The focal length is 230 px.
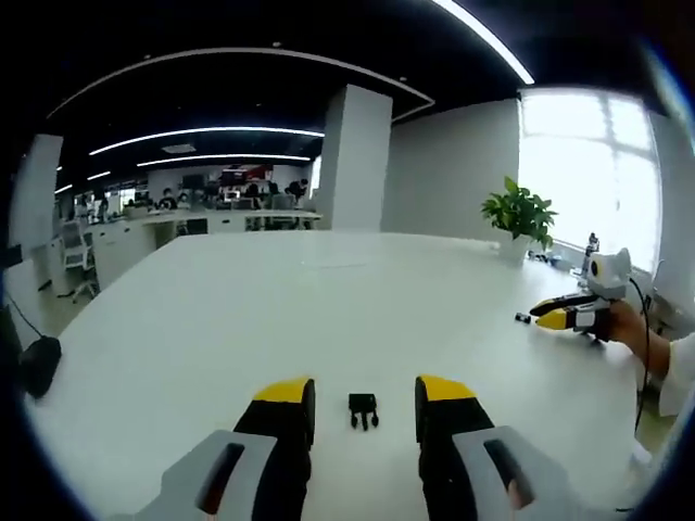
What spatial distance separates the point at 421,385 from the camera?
0.093 meters

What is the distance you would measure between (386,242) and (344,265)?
416 mm

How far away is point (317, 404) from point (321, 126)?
5.174 metres

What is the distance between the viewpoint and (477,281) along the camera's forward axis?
503mm

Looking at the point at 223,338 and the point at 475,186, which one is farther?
the point at 475,186

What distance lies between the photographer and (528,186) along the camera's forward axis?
183.7 cm

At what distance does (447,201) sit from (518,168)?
1.147 metres

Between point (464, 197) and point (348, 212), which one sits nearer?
point (464, 197)

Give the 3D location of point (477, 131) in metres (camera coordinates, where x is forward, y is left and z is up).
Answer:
(2.222, -1.509, 1.808)

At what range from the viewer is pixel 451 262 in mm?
689

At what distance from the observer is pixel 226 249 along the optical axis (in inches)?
23.38

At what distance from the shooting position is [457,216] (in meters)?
2.752

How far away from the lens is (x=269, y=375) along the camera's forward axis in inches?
6.93

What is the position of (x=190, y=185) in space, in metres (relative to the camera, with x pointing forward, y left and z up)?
(4.229, 4.124, 2.193)

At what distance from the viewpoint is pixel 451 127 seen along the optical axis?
101.53 inches

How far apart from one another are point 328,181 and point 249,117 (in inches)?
100.86

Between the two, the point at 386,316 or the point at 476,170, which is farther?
the point at 476,170

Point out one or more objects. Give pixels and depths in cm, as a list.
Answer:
- white table [326, 315]: 29.4 cm
